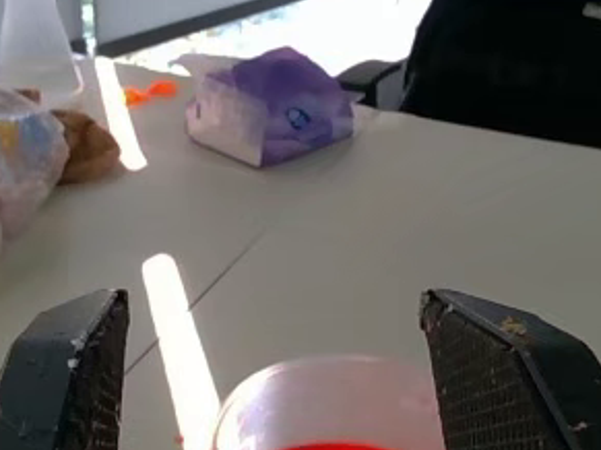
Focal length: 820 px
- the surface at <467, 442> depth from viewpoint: 9.0 centimetres.
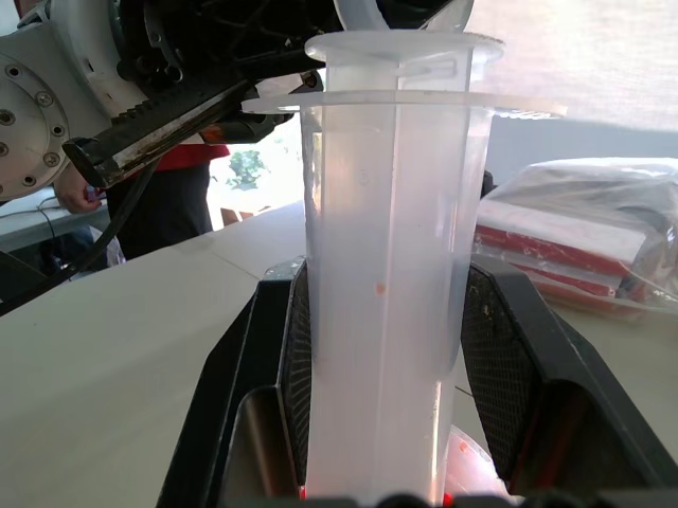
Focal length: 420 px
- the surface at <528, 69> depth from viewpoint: 75.7 centimetres.
